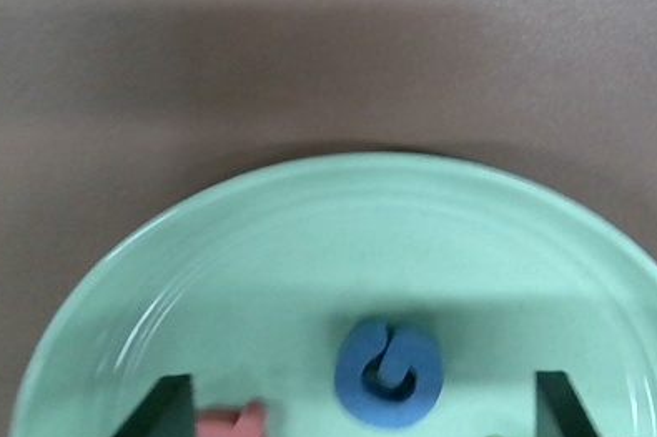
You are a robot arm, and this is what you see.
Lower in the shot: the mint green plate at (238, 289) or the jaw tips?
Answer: The jaw tips.
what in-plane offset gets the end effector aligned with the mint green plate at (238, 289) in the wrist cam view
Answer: Left by 3.6 cm, up by 2.0 cm.
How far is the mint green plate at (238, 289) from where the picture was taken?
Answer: About 17.9 cm.
